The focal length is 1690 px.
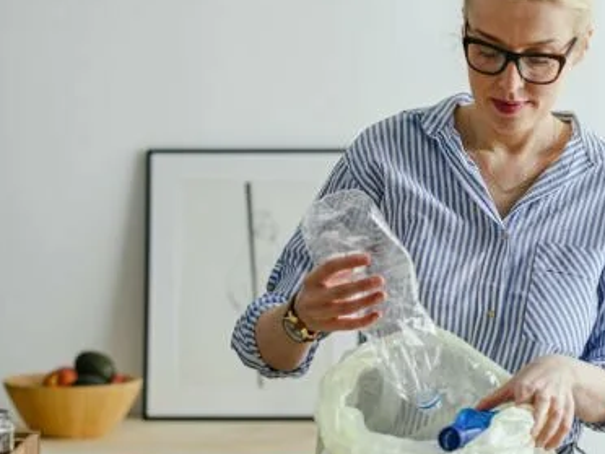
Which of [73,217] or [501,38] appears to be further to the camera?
[73,217]

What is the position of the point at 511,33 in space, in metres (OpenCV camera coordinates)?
(0.29, -0.27, 2.29)

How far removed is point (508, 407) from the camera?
2.13m

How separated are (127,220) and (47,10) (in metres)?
0.55

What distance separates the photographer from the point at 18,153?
422cm

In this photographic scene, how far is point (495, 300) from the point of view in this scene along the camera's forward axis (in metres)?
2.43

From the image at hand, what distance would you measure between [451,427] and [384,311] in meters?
0.26

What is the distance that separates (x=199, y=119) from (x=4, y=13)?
539 millimetres

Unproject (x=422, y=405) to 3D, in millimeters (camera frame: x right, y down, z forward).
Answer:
(161, 240, 2272)

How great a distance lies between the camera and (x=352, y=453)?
2.11 meters

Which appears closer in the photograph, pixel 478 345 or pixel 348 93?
pixel 478 345

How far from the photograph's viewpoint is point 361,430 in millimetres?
2125

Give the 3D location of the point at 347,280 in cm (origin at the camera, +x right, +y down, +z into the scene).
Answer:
(6, 7, 215)

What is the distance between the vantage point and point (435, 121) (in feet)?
8.18

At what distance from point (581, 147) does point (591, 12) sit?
217mm

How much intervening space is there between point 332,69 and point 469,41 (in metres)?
1.81

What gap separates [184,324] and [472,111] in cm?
177

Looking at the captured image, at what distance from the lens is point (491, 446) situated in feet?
6.84

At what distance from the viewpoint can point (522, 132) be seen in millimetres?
2422

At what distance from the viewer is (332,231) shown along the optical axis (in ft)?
7.73

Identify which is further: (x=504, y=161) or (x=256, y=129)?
(x=256, y=129)
